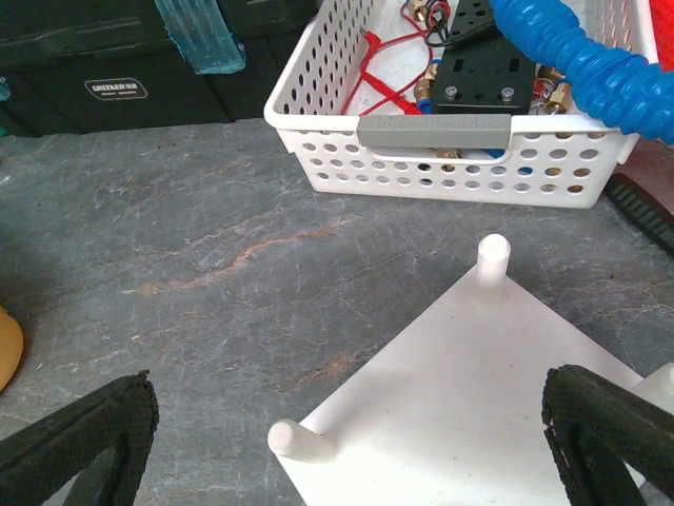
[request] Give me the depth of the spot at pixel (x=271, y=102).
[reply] Roughly 251 mm.
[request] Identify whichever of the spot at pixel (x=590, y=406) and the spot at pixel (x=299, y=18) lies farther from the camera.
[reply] The spot at pixel (x=299, y=18).
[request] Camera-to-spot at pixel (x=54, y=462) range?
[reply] Roughly 65 mm.
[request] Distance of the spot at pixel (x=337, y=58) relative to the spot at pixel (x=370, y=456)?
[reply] Roughly 288 mm.
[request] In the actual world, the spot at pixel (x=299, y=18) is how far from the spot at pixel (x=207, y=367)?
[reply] Roughly 240 mm.
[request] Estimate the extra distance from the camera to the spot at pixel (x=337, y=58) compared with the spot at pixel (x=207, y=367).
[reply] Roughly 67 mm.
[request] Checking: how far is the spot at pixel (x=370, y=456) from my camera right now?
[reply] Roughly 200 mm.
